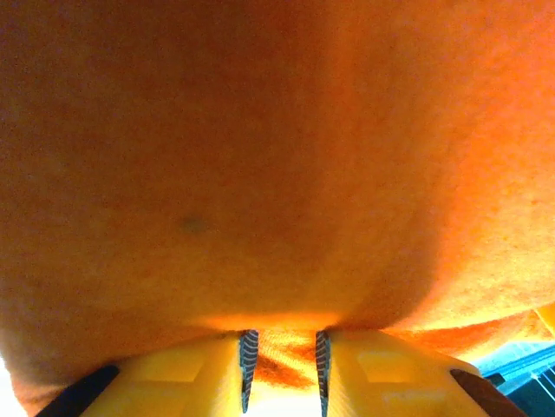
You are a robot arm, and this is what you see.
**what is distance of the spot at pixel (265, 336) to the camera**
roughly 8.5 cm

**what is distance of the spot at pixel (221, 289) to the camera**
roughly 6.3 cm

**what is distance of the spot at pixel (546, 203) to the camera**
roughly 7.1 cm

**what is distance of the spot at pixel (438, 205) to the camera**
roughly 6.6 cm

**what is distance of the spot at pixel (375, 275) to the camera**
roughly 7.2 cm

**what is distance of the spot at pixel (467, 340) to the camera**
roughly 11.1 cm

